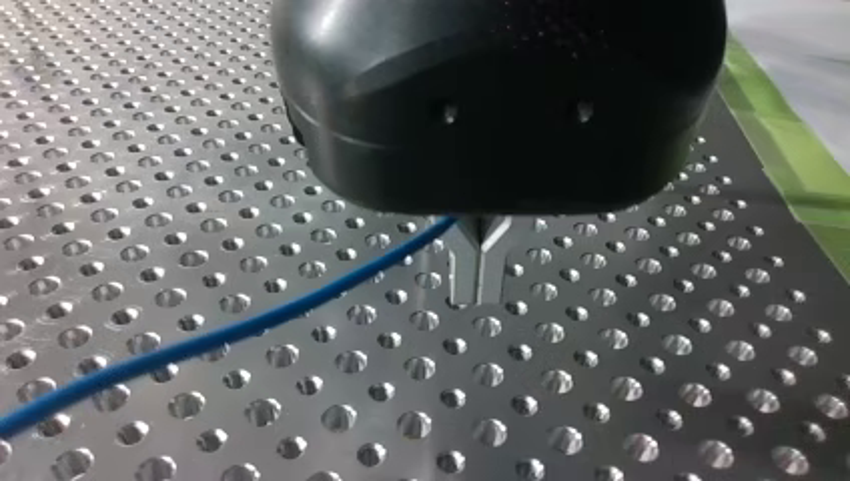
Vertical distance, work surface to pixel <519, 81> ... 0.105 meters.
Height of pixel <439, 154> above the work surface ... 0.094 meters.
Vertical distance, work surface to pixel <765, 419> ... 0.000 meters.
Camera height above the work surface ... 0.133 meters.
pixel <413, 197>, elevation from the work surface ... 0.086 meters.
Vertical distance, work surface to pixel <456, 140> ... 0.096 meters.
